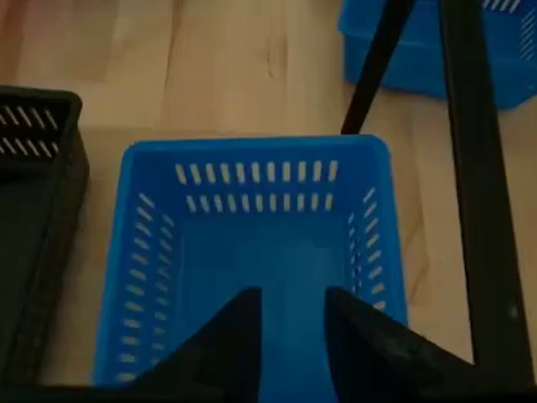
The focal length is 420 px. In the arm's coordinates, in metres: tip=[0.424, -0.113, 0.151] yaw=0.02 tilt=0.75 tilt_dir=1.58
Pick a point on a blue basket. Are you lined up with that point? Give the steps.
Blue basket: at (252, 258)
Spot straight below the gripper: (280, 363)
Gap right in the image ≈ -0.015 m
Gap up in the image ≈ 0.056 m
Image right, in the arm's axes = (cos(yaw), sin(yaw)) = (cos(0.02), sin(0.02)) = (1.000, 0.020)
Image up, in the arm's axes = (-sin(yaw), cos(yaw)) = (-0.020, 1.000)
Move = gap right × image right + gap up × image up = -0.015 × (1.000, 0.020) + 0.056 × (-0.020, 1.000) = (-0.016, 0.056) m
New position = tip + move = (0.424, -0.113) + (-0.016, 0.056) = (0.408, -0.057) m
Length of the move = √((-0.016)² + 0.056²) = 0.058 m
Lined up (within 0.02 m)? 0.058 ≥ 0.02, so no
